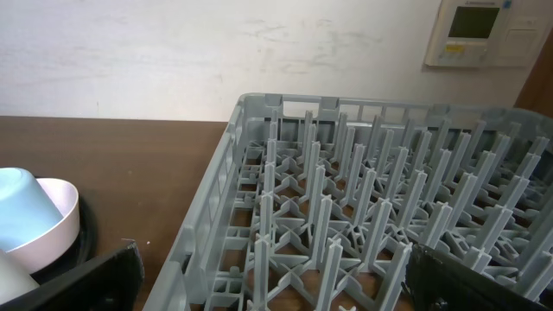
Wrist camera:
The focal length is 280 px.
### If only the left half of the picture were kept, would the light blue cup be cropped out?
No

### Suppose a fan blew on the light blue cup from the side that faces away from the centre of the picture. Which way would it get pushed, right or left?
Right

